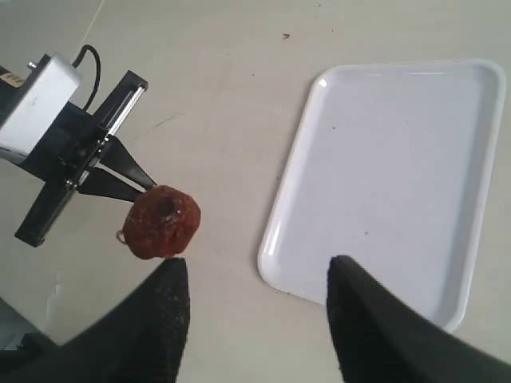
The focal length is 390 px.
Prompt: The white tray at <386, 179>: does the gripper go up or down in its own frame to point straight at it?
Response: down

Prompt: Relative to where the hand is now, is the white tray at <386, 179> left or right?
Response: right

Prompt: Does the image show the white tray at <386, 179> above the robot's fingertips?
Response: yes

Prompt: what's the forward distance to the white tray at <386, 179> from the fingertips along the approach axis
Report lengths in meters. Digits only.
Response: 0.262

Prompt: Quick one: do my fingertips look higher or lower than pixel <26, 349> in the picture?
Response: higher

